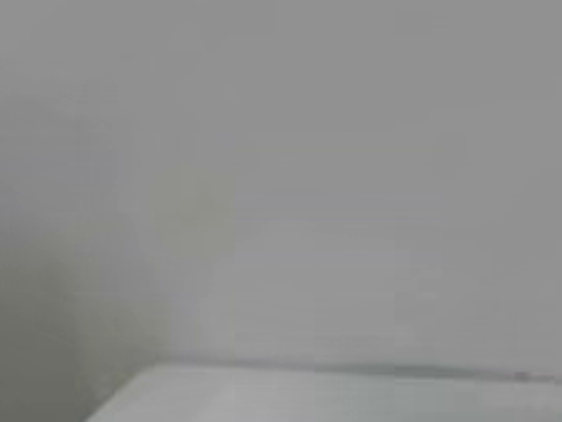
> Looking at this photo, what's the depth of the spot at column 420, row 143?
64.9 centimeters.
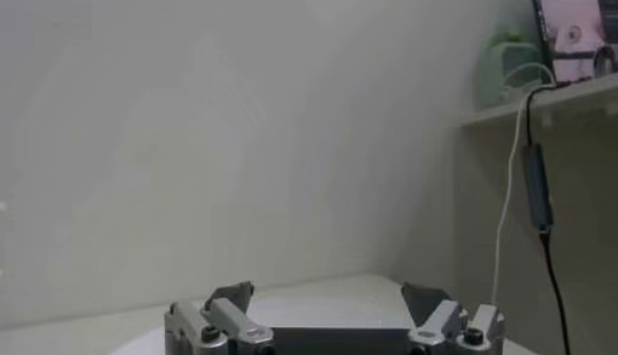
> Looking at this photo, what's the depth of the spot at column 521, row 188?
87.0 centimeters.
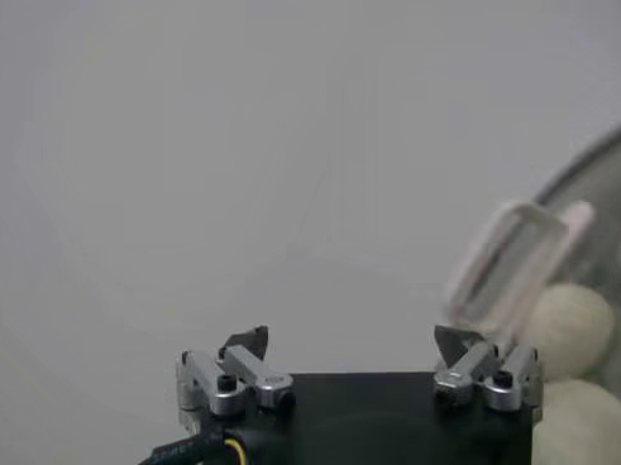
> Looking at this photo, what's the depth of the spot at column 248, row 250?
55.9 centimeters.
